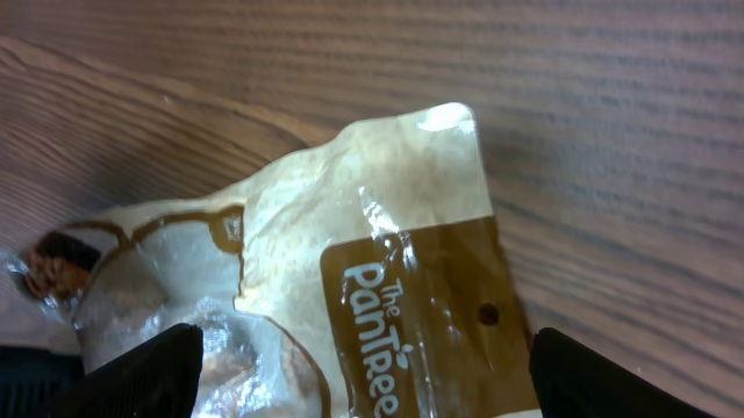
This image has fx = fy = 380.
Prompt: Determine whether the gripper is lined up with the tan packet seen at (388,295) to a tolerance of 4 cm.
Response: yep

